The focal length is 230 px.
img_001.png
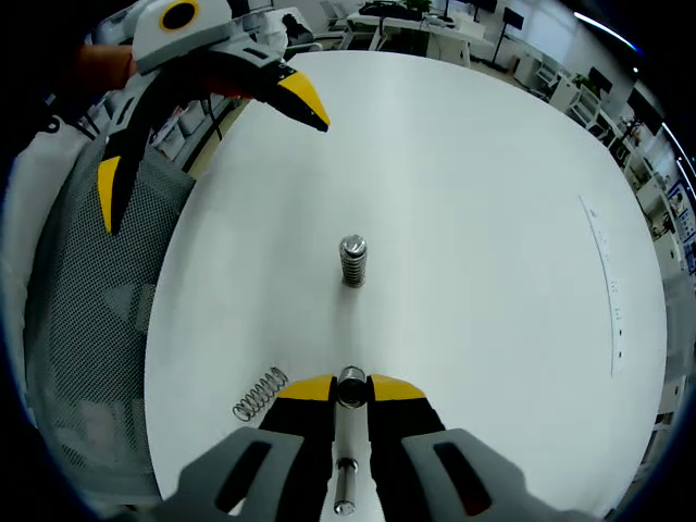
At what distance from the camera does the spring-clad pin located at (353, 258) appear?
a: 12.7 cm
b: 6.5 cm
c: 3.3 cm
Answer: a
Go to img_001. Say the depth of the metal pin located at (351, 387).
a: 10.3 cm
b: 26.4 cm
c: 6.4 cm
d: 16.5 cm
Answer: a
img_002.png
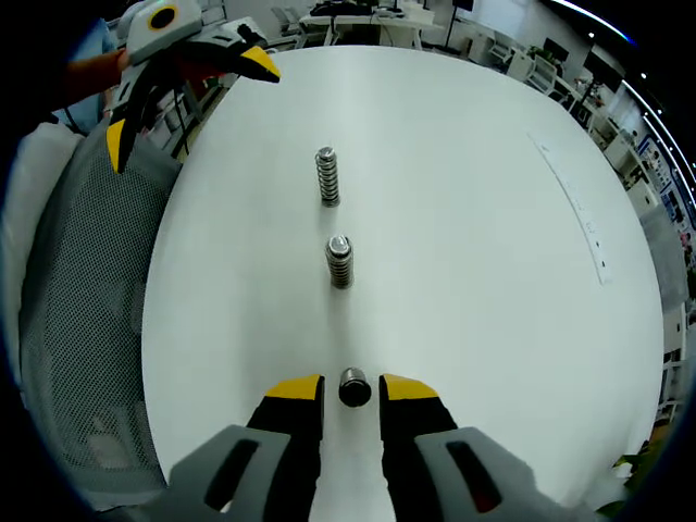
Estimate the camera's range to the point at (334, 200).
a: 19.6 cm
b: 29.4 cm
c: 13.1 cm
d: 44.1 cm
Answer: a
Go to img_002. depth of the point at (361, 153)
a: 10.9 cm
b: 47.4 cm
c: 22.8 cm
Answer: c
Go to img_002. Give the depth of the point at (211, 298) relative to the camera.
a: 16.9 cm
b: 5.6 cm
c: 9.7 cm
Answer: a
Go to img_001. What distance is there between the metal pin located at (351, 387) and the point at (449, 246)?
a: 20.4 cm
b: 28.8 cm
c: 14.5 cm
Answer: c
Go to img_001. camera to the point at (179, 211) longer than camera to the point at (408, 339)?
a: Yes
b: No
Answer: a
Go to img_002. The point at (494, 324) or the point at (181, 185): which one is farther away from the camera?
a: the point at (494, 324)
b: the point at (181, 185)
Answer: b
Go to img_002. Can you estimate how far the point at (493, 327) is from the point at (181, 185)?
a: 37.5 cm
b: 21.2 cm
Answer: a
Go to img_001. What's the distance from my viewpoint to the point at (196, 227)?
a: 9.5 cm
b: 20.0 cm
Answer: b
